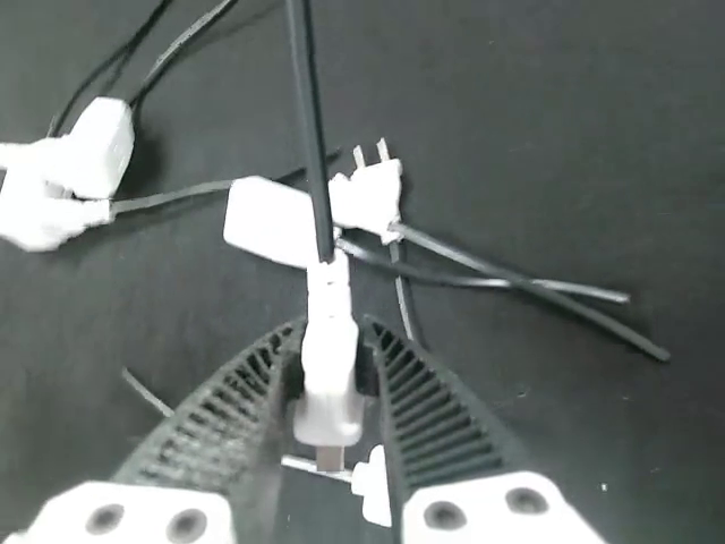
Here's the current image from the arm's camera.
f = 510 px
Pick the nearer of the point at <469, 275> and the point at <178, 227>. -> the point at <469, 275>
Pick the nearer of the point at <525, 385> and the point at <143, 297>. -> the point at <525, 385>
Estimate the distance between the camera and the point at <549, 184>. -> 24.5 cm
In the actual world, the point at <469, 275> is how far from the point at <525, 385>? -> 5.4 cm
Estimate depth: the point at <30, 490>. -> 24.8 cm
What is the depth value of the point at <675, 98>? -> 24.7 cm
